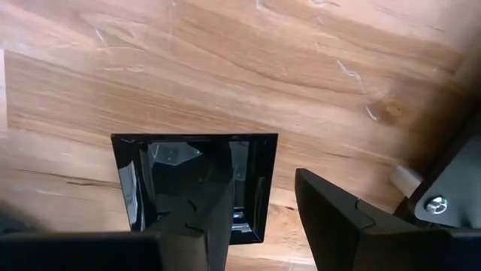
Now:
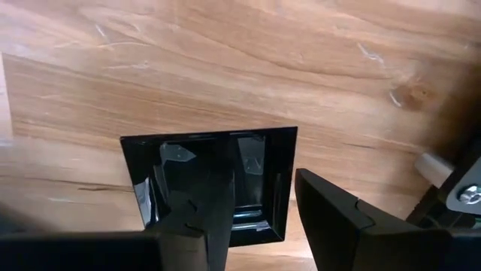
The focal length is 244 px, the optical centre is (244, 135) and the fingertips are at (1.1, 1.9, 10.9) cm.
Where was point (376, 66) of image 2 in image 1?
[354, 82]
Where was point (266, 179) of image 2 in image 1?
[248, 182]
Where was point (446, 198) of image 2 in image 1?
[414, 208]
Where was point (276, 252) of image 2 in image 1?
[255, 255]
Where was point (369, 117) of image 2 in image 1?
[347, 129]
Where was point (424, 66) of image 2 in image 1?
[397, 85]
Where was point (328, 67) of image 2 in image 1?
[310, 80]
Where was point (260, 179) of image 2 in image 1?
[242, 182]
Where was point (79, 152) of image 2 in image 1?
[70, 147]
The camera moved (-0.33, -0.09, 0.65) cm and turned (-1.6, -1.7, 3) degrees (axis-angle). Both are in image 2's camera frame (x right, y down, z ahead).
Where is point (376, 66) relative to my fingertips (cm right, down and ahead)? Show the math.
In image 1: (354, 82)
Lens distortion: small
Without the rotation = (354, 82) rotated by (1.6, 1.7, -3) degrees = (360, 68)
Parallax in x = 360 - 376 = -16 px
Pixels from centre = 360 - 244 = 116 px
Depth = (focal length * move right - pixels from centre * move ahead) / parallax = (244 * (-0.33) - 116 * 0.65) / (-16) = (-80.52 - 75.4) / (-16) = -155.92 / (-16) = 9.7 cm
Right of the camera = (x - centre x) * depth / focal length = (376 - 244) * 9.7 / 244 = 5.2 cm
Down from the camera = (y - centre y) * depth / focal length = (66 - 135) * 9.7 / 244 = -2.7 cm
Offset = (right, down, depth) - fingertips = (5.2, -2.7, 9.7) - (1.1, 1.9, 10.9) = (4.1, -4.6, -1.2) cm
If I closed now, would that point be between the fingertips? no
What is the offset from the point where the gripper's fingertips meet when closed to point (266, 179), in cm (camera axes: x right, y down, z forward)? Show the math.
In image 1: (248, 182)
Lens distortion: small
Without the rotation = (248, 182) rotated by (1.6, 1.7, -3) degrees = (257, 175)
Parallax in x = 257 - 266 = -9 px, too small to triangulate
Depth: about 12.1 cm
Right of the camera = (x - centre x) * depth / focal length = (266 - 244) * 12.1 / 244 = 1.1 cm
Down from the camera = (y - centre y) * depth / focal length = (179 - 135) * 12.1 / 244 = 2.2 cm
Offset = (right, down, depth) - fingertips = (1.1, 2.2, 12.1) - (1.1, 1.9, 10.9) = (0.0, 0.3, 1.2) cm
If I closed now, would that point be between the fingertips? maybe
